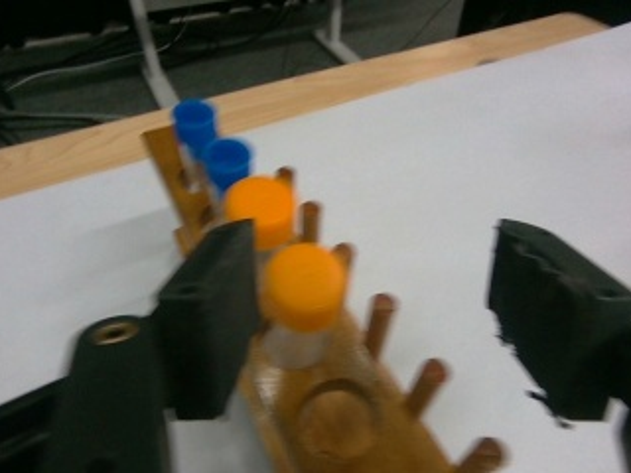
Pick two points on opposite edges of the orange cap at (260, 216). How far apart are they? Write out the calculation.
Actual size ≈ 2.2 cm
Edge pixels: (260, 176), (260, 249)
Size in pixels = 249 - 176 = 73 px
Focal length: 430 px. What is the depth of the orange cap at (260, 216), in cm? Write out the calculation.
Depth = focal length * actual size / size in pixels = 430 * 2.2 / 73 = 13.0 cm
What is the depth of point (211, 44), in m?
1.80
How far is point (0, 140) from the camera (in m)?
1.31
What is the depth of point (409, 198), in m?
0.31
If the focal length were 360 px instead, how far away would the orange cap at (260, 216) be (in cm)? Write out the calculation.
Depth = focal length * actual size / size in pixels = 360 * 2.2 / 73 = 10.8 cm
